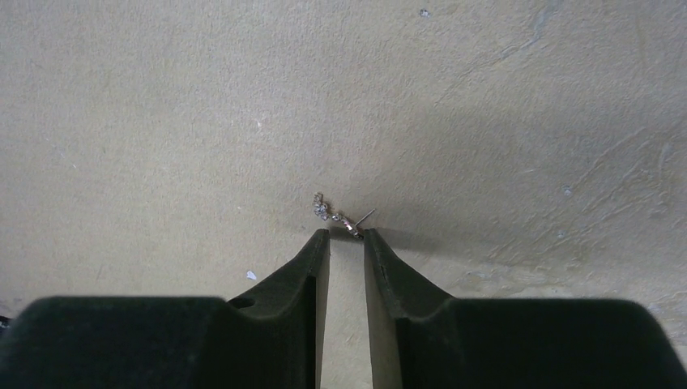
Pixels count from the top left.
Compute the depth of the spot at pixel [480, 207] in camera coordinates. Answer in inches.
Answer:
Approx. 5.4 inches
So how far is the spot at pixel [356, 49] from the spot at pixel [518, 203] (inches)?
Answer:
Approx. 3.2 inches
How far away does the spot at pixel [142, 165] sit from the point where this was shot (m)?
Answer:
Approx. 0.155 meters
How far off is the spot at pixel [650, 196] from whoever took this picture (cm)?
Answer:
Approx. 12.2 centimeters
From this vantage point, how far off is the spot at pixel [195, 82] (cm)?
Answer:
Approx. 13.0 centimeters
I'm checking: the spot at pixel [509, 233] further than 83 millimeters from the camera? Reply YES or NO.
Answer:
YES
